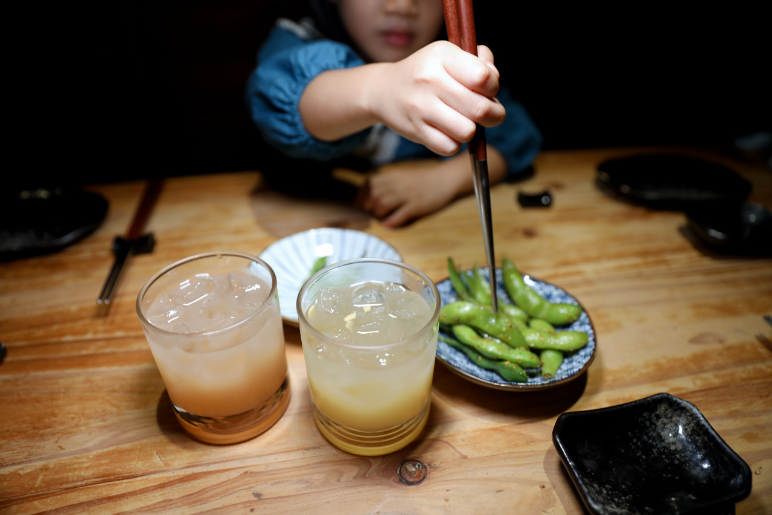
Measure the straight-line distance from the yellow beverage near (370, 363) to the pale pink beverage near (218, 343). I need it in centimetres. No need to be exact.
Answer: roughly 8 centimetres
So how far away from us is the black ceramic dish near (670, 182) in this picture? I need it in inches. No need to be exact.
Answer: roughly 24 inches
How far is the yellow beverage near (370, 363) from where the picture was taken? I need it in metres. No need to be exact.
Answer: roughly 0.28 metres
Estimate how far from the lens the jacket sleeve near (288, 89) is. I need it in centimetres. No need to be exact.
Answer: roughly 50 centimetres
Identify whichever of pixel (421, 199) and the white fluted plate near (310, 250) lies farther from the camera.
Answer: pixel (421, 199)
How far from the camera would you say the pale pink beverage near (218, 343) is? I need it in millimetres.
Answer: roughly 282 millimetres
